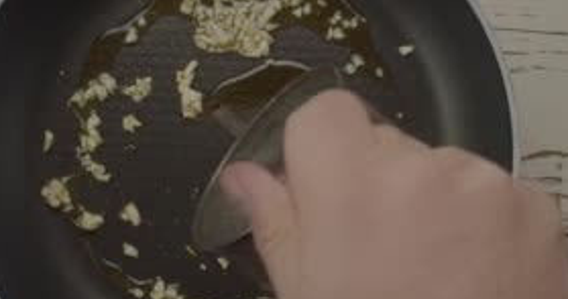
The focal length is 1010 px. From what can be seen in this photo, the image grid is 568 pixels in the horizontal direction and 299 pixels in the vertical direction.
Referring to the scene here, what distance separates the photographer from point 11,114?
0.73 metres

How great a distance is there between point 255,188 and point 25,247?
0.99 ft

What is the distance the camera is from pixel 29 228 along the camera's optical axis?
2.40 feet

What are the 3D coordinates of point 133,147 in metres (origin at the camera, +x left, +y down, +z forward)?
(0.11, 0.00, 0.73)

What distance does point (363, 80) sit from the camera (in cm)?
73

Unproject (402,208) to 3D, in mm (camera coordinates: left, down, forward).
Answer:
(-53, 27, 453)

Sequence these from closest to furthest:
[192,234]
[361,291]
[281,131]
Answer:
[361,291], [281,131], [192,234]

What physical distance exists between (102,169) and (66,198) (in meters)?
0.03

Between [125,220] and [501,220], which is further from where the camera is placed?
[125,220]

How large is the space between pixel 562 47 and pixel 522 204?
0.28 meters

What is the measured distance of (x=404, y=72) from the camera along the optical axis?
29.1 inches

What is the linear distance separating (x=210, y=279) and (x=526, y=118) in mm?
253

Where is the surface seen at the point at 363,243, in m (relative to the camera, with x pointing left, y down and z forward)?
(-0.04, 0.04, 0.45)

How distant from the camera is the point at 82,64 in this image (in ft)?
2.43

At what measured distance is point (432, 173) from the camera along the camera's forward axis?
46 centimetres

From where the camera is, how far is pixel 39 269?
0.73 m

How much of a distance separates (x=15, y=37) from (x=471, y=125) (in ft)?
1.09

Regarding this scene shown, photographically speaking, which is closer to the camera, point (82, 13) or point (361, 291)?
point (361, 291)

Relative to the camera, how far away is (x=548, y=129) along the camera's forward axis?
715mm

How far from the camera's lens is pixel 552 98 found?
72cm

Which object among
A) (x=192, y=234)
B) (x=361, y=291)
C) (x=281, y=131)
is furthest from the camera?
(x=192, y=234)

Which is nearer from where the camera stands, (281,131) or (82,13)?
(281,131)
